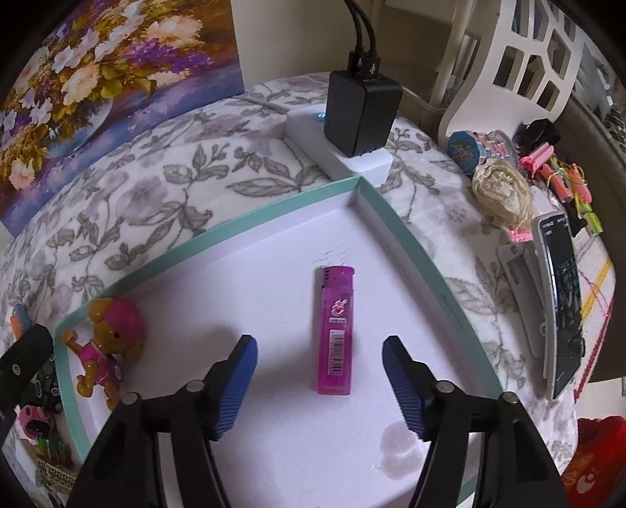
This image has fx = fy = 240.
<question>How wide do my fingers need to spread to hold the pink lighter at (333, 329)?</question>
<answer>19mm</answer>
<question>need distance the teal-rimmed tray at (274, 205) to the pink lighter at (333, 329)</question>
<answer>87mm</answer>
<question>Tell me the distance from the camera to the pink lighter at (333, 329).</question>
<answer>138mm</answer>
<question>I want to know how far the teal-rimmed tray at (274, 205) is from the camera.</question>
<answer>152mm</answer>
